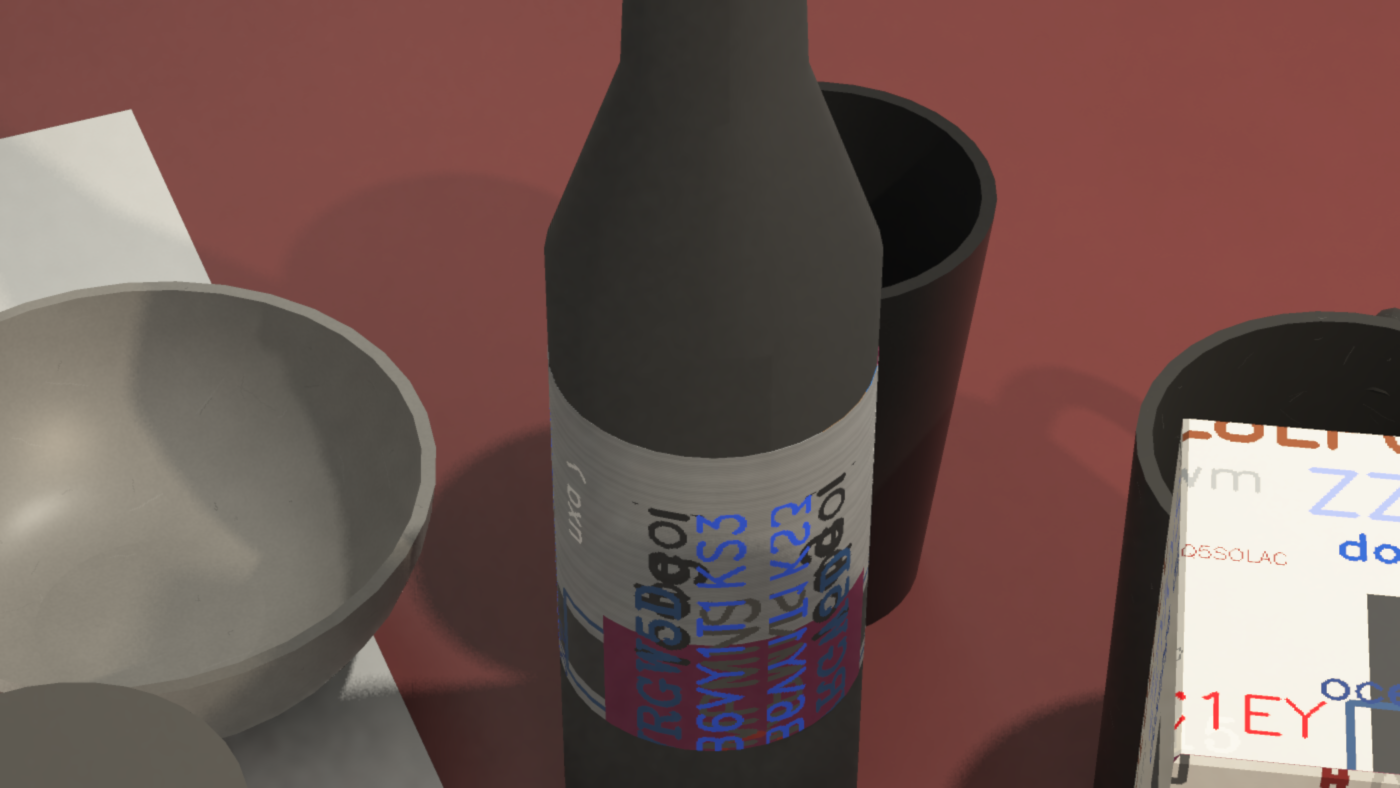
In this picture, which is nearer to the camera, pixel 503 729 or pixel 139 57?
pixel 503 729

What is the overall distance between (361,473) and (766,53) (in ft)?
0.662

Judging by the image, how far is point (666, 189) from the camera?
1.787 ft

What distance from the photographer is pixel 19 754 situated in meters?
0.250

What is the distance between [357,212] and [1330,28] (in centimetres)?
26.5

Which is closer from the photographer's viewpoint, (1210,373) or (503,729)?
(1210,373)

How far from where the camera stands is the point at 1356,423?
636 millimetres

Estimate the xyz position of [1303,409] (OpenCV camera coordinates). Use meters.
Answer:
(0.118, 0.003, 0.635)

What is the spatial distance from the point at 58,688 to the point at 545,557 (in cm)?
46.1

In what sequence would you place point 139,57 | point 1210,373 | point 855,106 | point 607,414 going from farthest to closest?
point 139,57 > point 855,106 > point 1210,373 > point 607,414

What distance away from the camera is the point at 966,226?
662 mm

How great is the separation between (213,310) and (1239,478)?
0.341 m

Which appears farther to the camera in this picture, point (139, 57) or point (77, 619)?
point (139, 57)

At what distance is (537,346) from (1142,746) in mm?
325

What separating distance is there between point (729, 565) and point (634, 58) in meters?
0.100

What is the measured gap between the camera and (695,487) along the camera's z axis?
1.883ft

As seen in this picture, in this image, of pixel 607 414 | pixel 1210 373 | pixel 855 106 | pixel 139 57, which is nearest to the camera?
pixel 607 414

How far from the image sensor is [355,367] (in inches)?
27.56

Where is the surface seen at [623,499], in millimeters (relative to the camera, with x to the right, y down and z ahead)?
(-14, 19, 582)

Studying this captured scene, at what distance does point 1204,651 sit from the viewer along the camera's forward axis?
1.310ft

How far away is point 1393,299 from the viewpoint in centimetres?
78.3

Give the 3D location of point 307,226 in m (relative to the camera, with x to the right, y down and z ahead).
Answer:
(-0.097, -0.041, 0.804)

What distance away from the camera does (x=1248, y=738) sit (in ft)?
1.274
